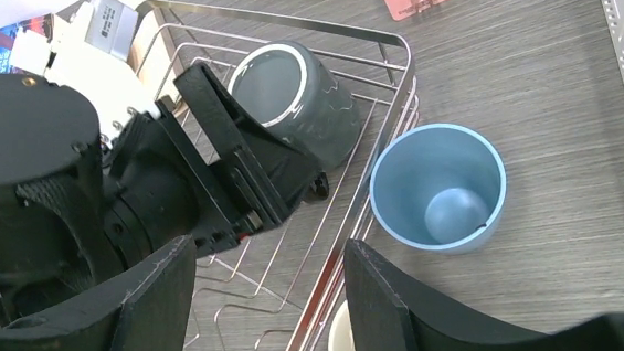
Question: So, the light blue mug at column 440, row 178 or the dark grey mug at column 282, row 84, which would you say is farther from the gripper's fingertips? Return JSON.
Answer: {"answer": "light blue mug"}

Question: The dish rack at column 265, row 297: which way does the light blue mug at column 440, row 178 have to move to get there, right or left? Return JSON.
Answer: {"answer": "left"}

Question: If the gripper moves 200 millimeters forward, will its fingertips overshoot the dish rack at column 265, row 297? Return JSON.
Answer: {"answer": true}

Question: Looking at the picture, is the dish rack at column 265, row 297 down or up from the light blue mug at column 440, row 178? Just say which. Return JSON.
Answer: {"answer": "down"}

